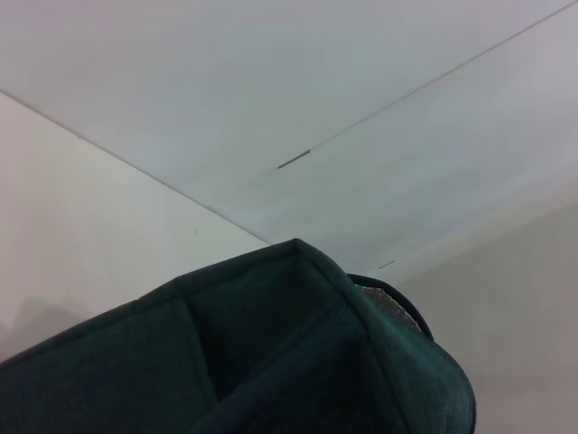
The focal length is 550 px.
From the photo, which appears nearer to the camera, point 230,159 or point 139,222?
point 139,222

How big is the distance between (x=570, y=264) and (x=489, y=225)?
12.69 inches

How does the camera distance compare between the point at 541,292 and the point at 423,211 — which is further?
the point at 541,292

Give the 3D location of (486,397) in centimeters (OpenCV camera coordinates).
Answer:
(54.3, 47.5, 148.4)

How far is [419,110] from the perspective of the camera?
645mm

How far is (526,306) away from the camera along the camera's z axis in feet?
4.923

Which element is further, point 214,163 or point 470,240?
point 470,240

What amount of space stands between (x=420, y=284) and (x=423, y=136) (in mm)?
957

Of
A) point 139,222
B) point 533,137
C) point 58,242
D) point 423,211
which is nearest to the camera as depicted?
point 58,242

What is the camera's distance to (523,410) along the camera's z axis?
1448 mm

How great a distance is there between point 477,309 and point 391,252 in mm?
474

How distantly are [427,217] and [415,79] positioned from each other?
0.528 meters

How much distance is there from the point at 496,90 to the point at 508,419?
1086 mm

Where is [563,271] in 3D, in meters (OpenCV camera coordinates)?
(0.749, 0.140, 1.487)

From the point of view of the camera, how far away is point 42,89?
0.399 metres

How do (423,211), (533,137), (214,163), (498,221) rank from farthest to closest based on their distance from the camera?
(498,221)
(423,211)
(533,137)
(214,163)

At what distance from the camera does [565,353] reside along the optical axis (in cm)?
144.6

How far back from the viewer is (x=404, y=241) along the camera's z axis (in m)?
1.175

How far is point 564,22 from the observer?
23.18 inches

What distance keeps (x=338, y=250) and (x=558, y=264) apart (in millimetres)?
779

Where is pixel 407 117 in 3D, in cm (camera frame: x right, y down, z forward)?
(14.6, -12.1, 64.9)

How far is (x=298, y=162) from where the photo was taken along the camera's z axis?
25.60 inches

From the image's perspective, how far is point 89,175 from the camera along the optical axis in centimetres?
45.2
